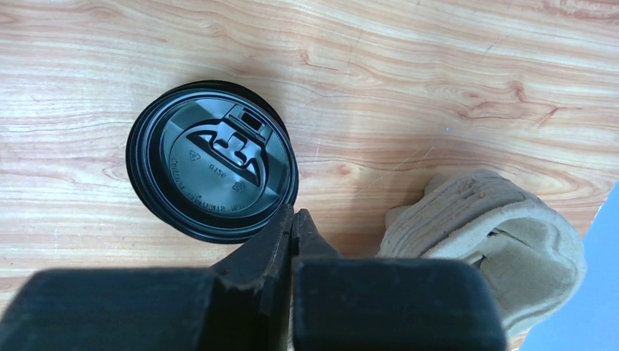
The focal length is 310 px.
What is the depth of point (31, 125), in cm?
18.2
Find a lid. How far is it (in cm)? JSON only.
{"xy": [212, 164], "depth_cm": 17.7}
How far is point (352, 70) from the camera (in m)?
0.202
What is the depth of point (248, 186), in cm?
18.5
